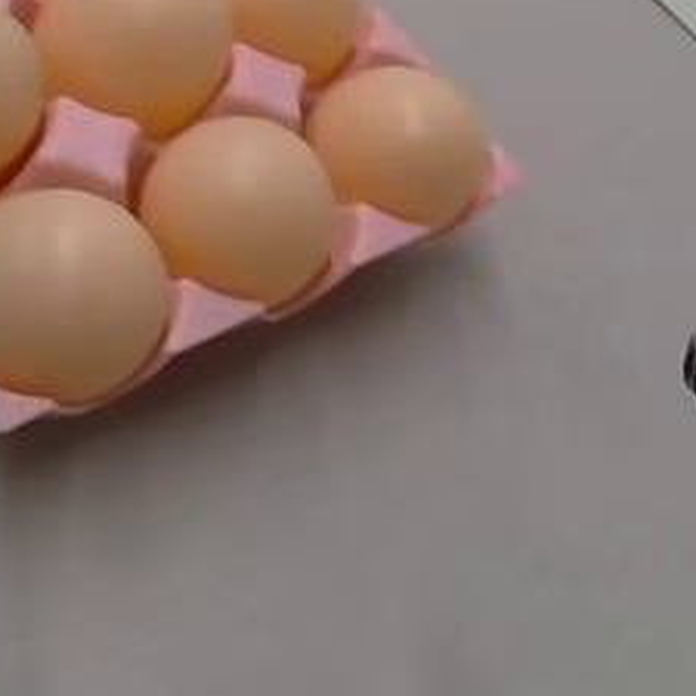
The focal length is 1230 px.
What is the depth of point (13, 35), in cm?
23.8
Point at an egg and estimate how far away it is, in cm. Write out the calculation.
Pixel: (54, 276)
Edge pixels: (16, 197), (89, 398)
Span in pixels = √((89 - 16)² + (398 - 197)²) = 214 px
Actual span ≈ 3.8 cm
Depth = focal length × actual span / span in pixels = 1230 × 3.8 / 214 = 21.8 cm
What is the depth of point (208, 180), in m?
0.234
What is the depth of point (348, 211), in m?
0.257
